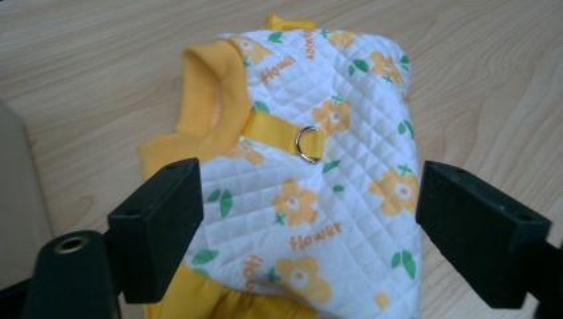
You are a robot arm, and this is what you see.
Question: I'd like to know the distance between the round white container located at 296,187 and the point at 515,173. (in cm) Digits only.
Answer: can't see any round white container

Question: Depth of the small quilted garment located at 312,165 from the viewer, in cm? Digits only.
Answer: 18.9

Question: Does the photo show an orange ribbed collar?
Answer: yep

